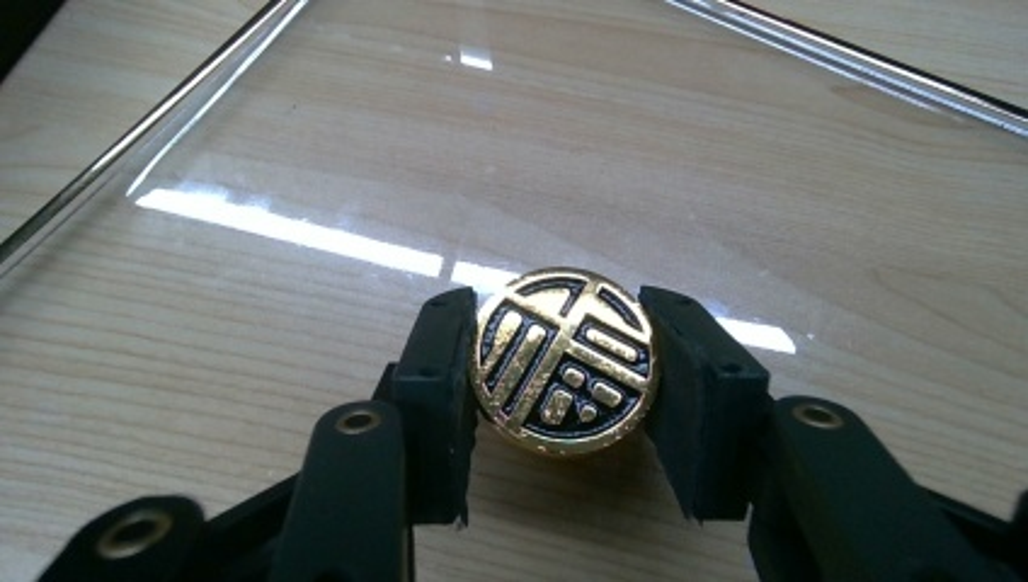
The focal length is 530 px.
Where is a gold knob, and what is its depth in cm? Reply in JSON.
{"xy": [561, 357], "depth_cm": 8.5}
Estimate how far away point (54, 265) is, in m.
0.129
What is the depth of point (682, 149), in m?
0.140
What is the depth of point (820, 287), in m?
0.126
